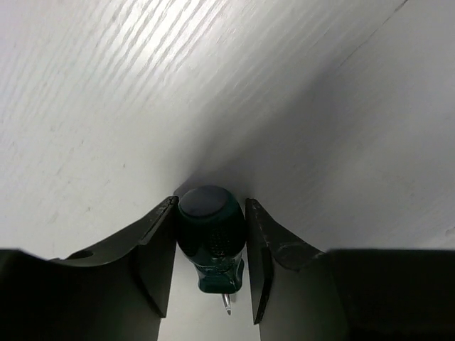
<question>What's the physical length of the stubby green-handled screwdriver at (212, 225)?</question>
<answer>2.2 inches.</answer>
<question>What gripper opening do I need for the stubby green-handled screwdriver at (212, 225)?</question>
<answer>1.1 inches.</answer>
